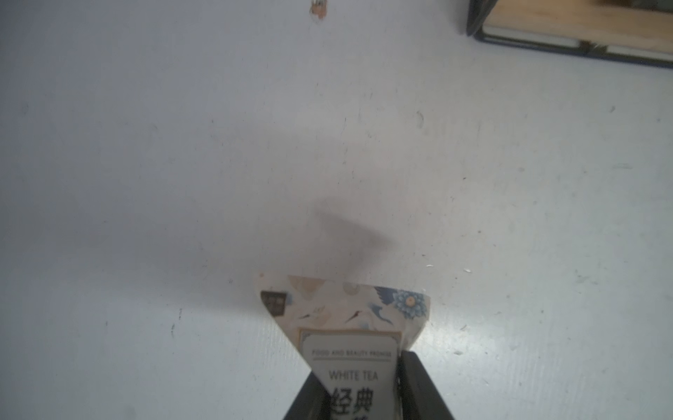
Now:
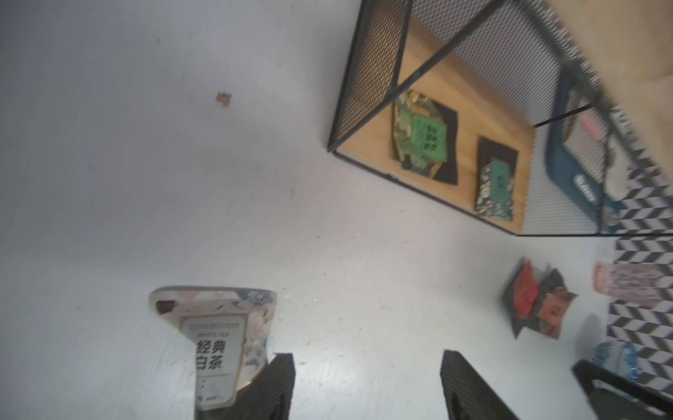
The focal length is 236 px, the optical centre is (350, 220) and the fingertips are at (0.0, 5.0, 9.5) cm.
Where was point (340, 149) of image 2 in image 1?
[489, 22]
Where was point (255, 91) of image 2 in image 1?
out of view
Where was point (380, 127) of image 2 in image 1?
out of view
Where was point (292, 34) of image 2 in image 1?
out of view
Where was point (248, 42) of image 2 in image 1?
out of view
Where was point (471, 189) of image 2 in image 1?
out of view
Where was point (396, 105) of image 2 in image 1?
out of view
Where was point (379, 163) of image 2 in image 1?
[568, 24]
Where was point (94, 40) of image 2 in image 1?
out of view
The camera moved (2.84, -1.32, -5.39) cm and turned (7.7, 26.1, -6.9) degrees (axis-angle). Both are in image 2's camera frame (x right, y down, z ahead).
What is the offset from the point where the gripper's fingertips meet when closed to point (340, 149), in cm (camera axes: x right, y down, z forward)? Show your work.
Match in image 1: (489, 22)
Lens distortion: small
Corrected for the turn = (489, 22) rotated by (-7.7, -26.1, 6.9) degrees = (378, 102)
Parallax in y = 102 − 149 = -47 px
Pixels from centre = 102 − 220 = -118 px
Depth = (focal length × move down − pixels from centre × move ahead) / parallax = (236 × (-1.32) − (-118) × (-5.39)) / (-47) = (-311.52 − 636.02) / (-47) = -947.54 / (-47) = 20.2 cm
Right of the camera ≈ -0.9 cm
Down from the camera ≈ -5.8 cm
Offset = (right, down, depth) − fingertips = (-0.9, -5.8, 20.2) − (0.0, 5.0, 9.5) = (-0.9, -10.8, 10.7) cm
Between the fingers? no
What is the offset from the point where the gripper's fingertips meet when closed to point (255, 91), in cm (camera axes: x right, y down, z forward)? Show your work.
Match in image 1: out of view, so can't triangulate
Depth by eye ≈ 18.5 cm
Right of the camera ≈ -7.5 cm
Down from the camera ≈ -9.6 cm
Offset = (right, down, depth) − fingertips = (-7.5, -9.6, 18.5) − (0.0, 5.0, 9.5) = (-7.5, -14.6, 9.0) cm
Between the fingers? no
